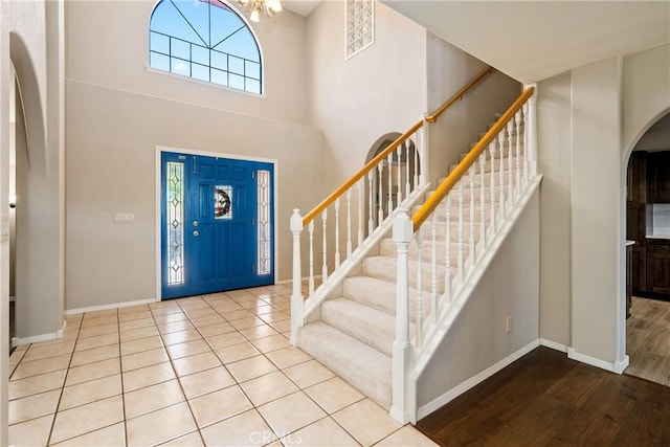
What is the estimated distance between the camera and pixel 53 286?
10.2 feet

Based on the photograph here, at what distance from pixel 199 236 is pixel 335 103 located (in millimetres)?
3256

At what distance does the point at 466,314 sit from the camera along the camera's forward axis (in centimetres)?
223

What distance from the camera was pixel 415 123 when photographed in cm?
416

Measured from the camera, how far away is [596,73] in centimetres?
262

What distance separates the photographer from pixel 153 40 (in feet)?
16.9

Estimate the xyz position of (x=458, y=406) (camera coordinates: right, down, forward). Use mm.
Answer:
(813, 1212, 2084)

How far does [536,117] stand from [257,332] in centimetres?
349

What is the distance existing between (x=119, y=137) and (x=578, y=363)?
5.61 metres

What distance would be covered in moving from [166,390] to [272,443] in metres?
0.98

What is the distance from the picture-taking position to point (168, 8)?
209 inches

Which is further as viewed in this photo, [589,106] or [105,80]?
[105,80]

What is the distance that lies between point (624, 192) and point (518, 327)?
1394 mm

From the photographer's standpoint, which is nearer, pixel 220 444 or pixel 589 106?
pixel 220 444

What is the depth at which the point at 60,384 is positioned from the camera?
7.55 ft

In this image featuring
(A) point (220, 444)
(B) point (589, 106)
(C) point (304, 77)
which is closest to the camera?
(A) point (220, 444)

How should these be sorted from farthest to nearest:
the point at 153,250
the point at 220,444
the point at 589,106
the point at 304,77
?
the point at 304,77
the point at 153,250
the point at 589,106
the point at 220,444

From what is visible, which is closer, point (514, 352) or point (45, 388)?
point (45, 388)

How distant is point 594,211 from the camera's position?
8.71 ft

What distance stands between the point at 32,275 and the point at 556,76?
5271 mm

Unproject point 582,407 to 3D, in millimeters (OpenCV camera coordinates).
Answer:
(1631, 1214, 2076)

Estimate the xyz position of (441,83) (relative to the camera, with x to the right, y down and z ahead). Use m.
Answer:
(1.37, -1.81, 4.06)

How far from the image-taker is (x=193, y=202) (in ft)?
15.3
